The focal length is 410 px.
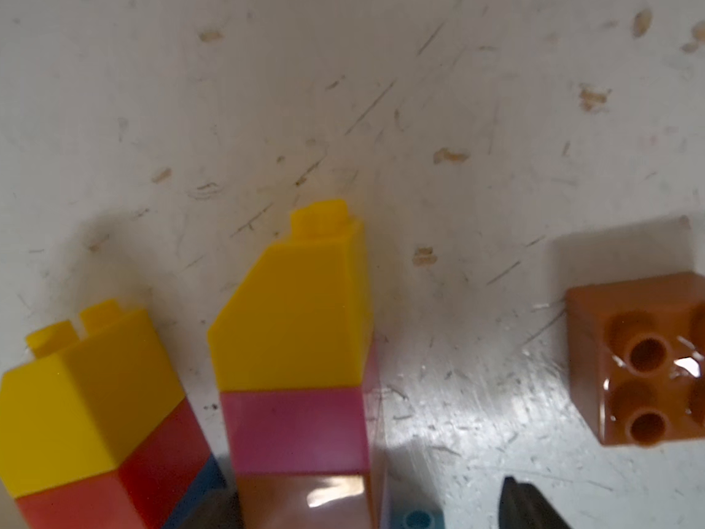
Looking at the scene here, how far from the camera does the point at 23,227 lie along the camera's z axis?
0.403 feet

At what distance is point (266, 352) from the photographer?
0.272 feet

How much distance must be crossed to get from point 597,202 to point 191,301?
114 millimetres

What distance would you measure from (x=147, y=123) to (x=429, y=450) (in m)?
0.12

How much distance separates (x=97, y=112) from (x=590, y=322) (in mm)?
136

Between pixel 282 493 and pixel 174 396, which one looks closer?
pixel 282 493

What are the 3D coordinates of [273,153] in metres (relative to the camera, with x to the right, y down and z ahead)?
(-0.021, -0.027, 0.112)

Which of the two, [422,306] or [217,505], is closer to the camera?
[217,505]

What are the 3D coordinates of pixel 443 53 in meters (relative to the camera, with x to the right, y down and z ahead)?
(0.023, -0.048, 0.103)

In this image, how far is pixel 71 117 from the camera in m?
0.12

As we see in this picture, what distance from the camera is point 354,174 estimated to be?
0.362ft

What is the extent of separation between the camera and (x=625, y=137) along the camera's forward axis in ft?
0.33

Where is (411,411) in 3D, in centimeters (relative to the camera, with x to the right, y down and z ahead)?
(1.8, 4.1, 12.2)

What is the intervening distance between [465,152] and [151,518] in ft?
0.37

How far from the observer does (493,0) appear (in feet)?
0.33

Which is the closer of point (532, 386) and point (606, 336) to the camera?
point (606, 336)

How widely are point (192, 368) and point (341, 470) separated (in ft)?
0.20

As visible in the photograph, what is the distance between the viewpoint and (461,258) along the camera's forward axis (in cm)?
11.1

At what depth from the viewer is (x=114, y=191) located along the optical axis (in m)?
0.12

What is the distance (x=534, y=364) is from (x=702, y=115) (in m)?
0.07

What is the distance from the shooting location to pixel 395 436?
0.12m
